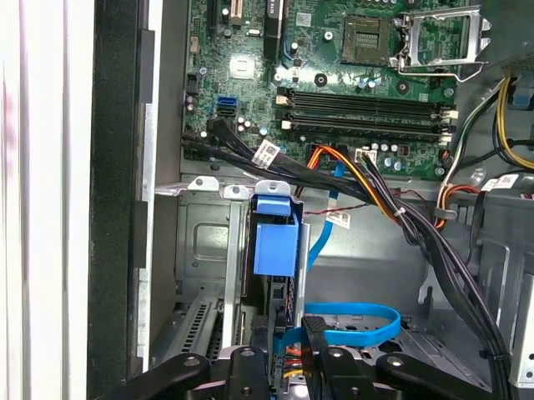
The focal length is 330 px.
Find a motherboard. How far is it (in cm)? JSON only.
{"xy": [301, 74], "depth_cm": 29.7}
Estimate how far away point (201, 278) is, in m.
0.324
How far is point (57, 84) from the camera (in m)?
0.310
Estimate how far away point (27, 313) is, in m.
0.329
